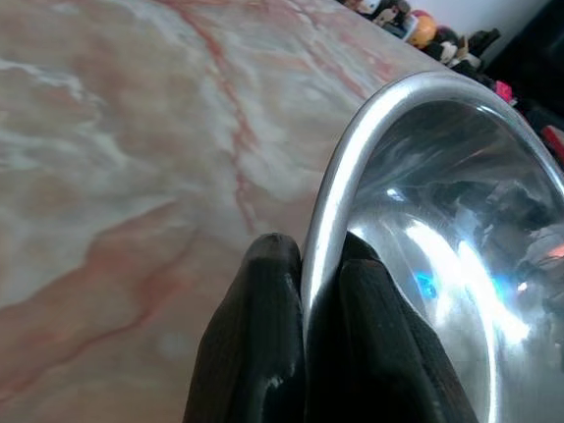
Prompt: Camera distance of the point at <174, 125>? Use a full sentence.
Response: The z-distance from the camera to the point at <174, 125> is 28.5cm.

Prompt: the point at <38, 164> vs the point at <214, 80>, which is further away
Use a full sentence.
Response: Comparing how far the point at <38, 164> and the point at <214, 80> are from the camera, the farther is the point at <214, 80>.

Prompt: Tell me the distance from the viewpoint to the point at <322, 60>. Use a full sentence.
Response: The point at <322, 60> is at a depth of 49.9cm.

